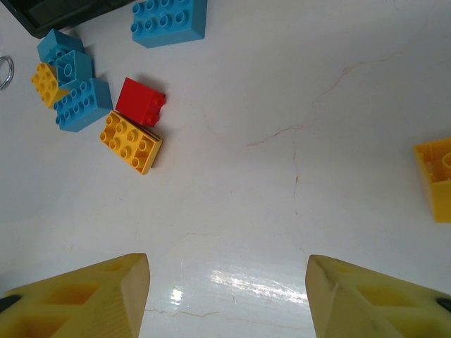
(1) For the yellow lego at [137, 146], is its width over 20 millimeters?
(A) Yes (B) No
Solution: (A) Yes
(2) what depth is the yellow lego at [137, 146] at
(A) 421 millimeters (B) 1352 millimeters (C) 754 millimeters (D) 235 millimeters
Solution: (D) 235 millimeters
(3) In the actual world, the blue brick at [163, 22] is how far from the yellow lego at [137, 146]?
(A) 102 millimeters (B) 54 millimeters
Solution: (A) 102 millimeters
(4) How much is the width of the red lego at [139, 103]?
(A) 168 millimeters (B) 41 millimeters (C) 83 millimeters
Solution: (B) 41 millimeters
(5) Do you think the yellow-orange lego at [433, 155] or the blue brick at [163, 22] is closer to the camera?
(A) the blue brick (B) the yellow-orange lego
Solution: (B) the yellow-orange lego
